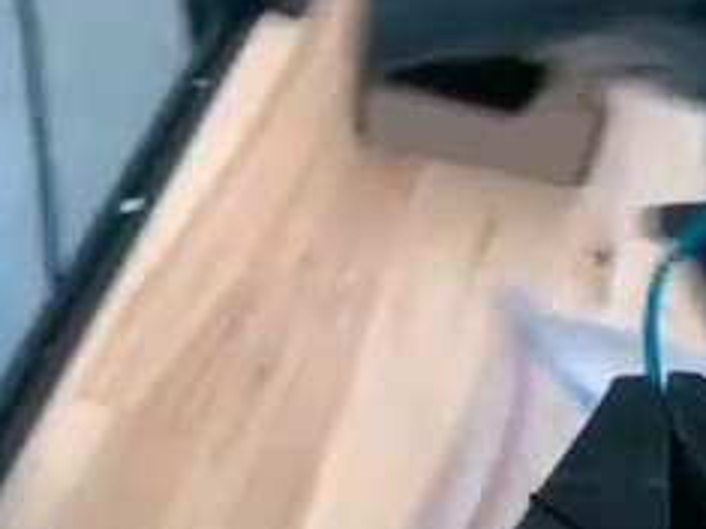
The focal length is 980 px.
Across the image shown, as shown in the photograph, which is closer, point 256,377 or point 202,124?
point 256,377

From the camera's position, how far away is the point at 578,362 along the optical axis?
374mm

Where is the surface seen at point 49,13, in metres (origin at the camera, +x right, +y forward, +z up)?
(-0.426, 1.553, 0.365)

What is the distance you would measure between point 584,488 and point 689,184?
382mm

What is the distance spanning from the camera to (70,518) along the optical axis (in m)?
0.343

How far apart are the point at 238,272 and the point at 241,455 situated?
0.078m

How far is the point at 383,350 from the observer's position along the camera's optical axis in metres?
0.379

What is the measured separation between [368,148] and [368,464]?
148 millimetres

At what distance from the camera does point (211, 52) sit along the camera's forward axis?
469 millimetres

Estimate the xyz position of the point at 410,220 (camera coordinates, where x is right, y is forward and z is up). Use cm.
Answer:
(2.5, 41.5, 1.8)

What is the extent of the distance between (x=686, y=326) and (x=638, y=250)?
0.134 feet

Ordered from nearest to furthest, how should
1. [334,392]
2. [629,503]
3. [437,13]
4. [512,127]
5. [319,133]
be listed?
[629,503] < [437,13] < [334,392] < [512,127] < [319,133]

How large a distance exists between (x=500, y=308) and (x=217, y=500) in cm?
12.8

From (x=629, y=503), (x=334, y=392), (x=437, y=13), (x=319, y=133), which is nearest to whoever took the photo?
(x=629, y=503)

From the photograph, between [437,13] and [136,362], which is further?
[136,362]

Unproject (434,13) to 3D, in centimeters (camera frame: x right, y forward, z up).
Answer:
(0.9, 10.1, 2.6)

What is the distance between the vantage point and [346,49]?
472 mm

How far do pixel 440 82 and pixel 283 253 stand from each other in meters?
0.296

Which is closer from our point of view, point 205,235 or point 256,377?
point 256,377

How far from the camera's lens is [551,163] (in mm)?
418

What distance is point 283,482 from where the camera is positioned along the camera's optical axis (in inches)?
13.70

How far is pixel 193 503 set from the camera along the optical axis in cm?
34.5

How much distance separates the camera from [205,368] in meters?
0.374
